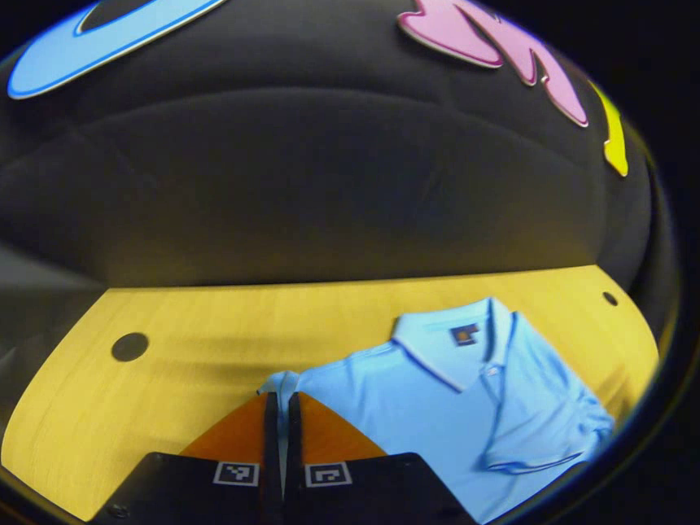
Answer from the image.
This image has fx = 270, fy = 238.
Straight-line distance, the wooden table @ (172, 361) to the light blue polo shirt @ (417, 395): 231 mm.
Straight-line distance, the spot at (309, 373) to the spot at (251, 214): 175 mm.
Straight-line distance, the spot at (120, 319) to the spot at (80, 233): 137 mm.
